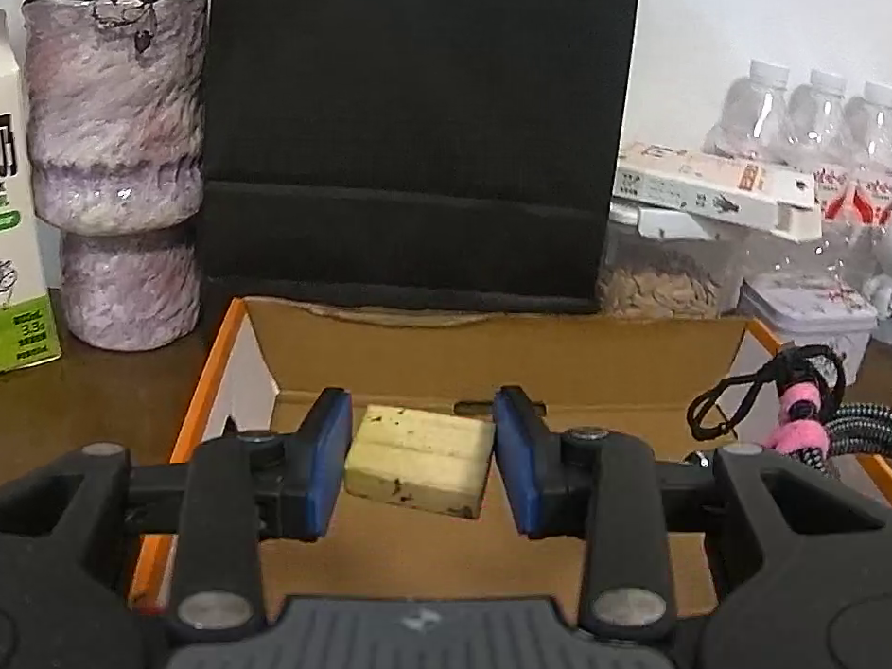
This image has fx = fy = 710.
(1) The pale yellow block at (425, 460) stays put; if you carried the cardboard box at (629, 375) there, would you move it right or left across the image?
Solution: Left.
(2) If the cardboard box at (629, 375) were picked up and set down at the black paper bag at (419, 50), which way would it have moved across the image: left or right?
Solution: Left.
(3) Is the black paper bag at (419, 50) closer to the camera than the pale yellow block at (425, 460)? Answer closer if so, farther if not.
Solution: Farther.
